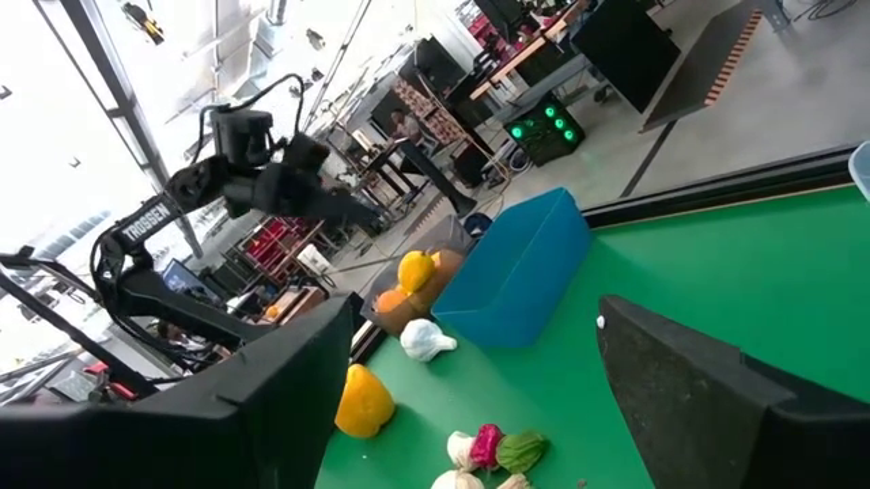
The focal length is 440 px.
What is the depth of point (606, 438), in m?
0.295
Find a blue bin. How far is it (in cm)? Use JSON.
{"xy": [503, 294], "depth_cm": 42.6}
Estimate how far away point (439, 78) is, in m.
4.096
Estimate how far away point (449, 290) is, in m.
0.537
